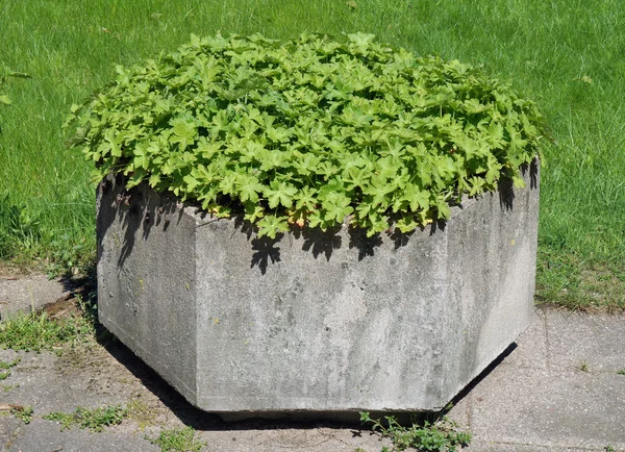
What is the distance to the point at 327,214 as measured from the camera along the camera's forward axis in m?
3.24

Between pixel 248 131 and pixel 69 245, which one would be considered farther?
pixel 69 245

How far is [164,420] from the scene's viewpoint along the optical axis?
3848 millimetres

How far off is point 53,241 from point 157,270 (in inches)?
70.7

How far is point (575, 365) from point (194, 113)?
1.99m

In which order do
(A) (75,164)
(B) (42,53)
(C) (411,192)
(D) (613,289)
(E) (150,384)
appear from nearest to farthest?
(C) (411,192), (E) (150,384), (D) (613,289), (A) (75,164), (B) (42,53)

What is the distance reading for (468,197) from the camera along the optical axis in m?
3.56

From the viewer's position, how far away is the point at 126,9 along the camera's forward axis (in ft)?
25.5

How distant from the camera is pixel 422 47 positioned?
7.32 meters

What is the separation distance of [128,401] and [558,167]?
308 centimetres

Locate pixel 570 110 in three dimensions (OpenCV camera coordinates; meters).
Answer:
(1.69, -0.76, 6.44)

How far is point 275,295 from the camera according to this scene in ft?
11.3

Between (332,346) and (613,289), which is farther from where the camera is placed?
(613,289)

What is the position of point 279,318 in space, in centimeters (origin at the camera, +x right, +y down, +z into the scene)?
(-12, 32, 346)

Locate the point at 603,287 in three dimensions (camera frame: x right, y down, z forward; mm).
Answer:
(1447, 308, 4875)

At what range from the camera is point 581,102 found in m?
6.59

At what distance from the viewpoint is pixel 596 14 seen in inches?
308

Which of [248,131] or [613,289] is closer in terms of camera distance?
[248,131]

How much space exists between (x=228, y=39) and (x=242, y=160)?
1352mm

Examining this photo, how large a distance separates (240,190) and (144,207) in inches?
21.3

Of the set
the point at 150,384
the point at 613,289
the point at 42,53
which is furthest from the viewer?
the point at 42,53

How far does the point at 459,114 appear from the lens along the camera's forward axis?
375 centimetres

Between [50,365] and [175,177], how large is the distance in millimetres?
1265
